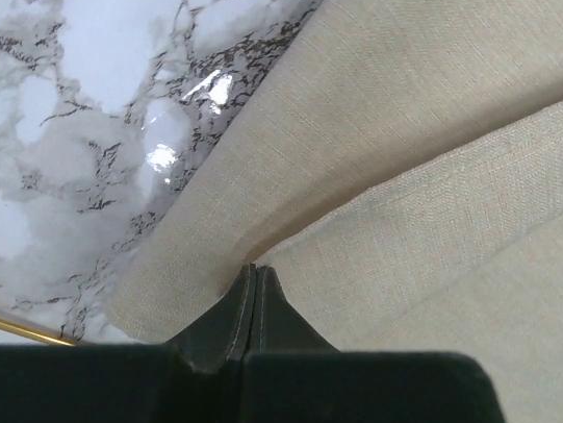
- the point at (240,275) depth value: 13.2 cm
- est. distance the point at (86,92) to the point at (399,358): 16.2 cm
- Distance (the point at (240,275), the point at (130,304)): 7.6 cm
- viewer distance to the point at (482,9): 15.3 cm
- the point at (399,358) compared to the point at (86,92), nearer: The point at (399,358)
